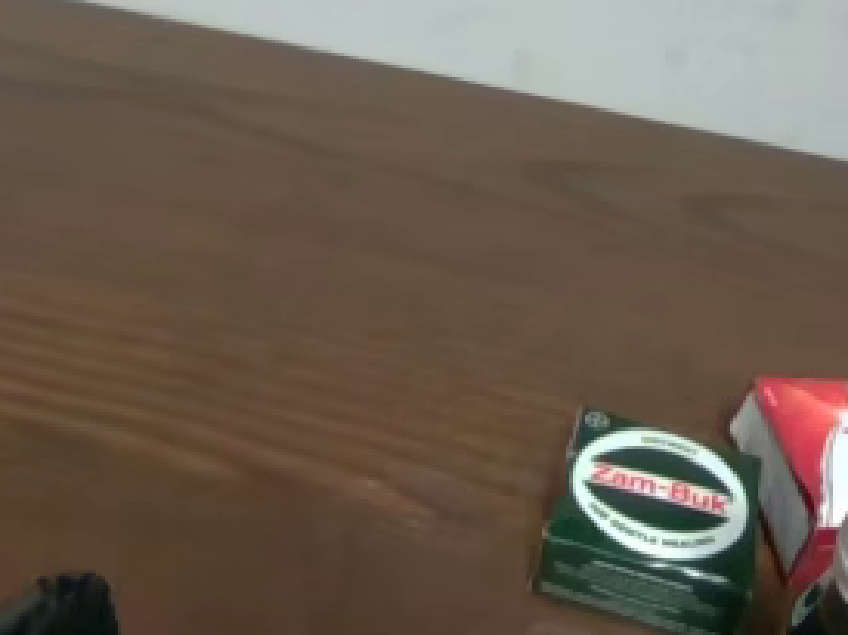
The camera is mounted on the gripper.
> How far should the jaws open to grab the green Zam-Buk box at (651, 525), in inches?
2.3 in
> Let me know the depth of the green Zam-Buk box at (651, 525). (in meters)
0.297 m
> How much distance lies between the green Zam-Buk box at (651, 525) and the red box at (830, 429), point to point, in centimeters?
7.7 cm
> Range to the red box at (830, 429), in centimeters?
33.5 cm
